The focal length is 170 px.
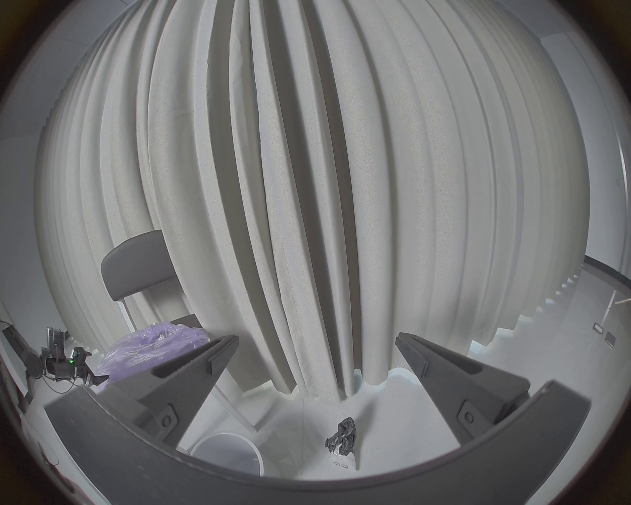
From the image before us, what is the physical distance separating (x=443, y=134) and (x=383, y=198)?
10.33 inches

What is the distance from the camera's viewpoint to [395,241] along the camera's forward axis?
0.46m

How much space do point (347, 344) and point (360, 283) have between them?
199 millimetres

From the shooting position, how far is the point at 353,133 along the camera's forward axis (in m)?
0.36

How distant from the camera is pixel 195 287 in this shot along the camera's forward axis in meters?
0.47

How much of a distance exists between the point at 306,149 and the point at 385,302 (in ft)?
1.56

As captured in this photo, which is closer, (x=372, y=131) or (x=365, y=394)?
(x=372, y=131)

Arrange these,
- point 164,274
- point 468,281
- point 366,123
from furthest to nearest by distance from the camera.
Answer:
point 164,274, point 468,281, point 366,123

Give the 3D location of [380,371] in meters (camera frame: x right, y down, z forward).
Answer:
(0.266, 0.484, 0.586)

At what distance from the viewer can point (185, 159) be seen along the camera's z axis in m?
0.39

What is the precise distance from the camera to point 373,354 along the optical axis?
564mm

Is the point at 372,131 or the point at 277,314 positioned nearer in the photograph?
the point at 372,131

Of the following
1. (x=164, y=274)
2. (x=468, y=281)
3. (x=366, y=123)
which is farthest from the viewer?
(x=164, y=274)

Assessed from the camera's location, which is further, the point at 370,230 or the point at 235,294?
the point at 235,294

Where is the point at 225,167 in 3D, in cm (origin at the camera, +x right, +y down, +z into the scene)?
(-22.6, -21.5, 36.8)

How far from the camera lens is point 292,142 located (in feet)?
1.21

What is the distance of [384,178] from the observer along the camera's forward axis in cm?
39.4

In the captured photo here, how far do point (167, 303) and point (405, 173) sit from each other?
1065 mm

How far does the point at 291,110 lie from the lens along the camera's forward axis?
34.4 cm

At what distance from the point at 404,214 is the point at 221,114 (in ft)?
1.86

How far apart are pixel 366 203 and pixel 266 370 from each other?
0.73 meters

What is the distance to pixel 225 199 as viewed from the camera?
38.7cm

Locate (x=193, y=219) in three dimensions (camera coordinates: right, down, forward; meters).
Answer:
(-0.376, -0.104, 0.445)
